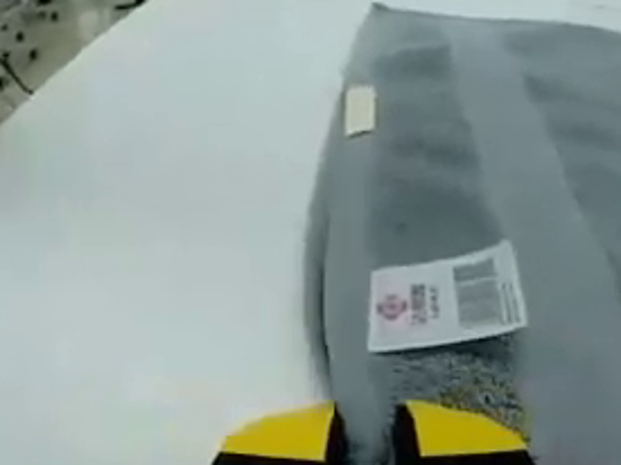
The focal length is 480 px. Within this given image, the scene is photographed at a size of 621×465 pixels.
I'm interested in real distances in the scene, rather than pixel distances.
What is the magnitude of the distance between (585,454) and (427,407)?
45mm

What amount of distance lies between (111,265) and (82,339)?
0.116ft

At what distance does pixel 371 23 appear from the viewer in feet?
1.098

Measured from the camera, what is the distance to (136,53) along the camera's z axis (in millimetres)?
333

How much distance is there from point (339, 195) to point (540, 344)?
96 mm

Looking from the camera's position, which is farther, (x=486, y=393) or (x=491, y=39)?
(x=491, y=39)

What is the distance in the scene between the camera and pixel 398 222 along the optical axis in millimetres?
166

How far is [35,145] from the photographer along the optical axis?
250mm

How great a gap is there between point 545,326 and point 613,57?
0.248 meters

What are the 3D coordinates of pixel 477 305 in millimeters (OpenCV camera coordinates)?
(49, 23, 136)

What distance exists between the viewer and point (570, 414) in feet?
0.352

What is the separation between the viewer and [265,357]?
0.486ft

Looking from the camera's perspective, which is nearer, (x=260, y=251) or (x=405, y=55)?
(x=260, y=251)

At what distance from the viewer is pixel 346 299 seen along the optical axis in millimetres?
149

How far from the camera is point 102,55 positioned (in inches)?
13.28

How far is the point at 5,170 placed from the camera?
0.772ft

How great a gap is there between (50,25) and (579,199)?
3608 millimetres

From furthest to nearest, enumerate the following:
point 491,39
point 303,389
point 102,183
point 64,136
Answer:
point 491,39
point 64,136
point 102,183
point 303,389

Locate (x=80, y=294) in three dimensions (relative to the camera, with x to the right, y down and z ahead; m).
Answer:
(-0.090, 0.025, 0.170)

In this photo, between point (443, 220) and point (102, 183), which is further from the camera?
point (102, 183)

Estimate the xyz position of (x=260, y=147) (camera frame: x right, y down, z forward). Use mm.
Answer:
(-25, -40, 229)

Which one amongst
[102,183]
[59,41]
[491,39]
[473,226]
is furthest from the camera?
[59,41]

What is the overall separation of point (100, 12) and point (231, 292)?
3.437 m
